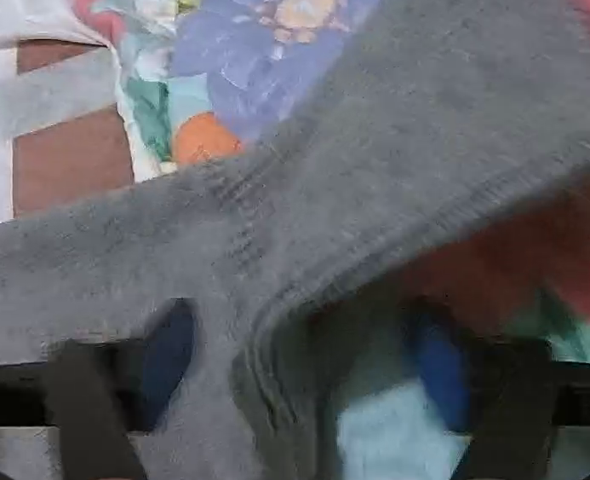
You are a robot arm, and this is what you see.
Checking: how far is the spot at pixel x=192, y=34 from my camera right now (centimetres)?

32.1 cm

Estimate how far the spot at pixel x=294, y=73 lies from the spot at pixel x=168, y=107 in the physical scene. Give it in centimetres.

7.2 cm

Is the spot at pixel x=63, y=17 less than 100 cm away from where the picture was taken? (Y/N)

Y

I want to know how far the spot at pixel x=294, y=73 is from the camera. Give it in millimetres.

263 mm

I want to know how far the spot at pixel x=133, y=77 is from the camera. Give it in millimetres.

334 mm

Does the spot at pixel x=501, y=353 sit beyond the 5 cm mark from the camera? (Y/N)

Y

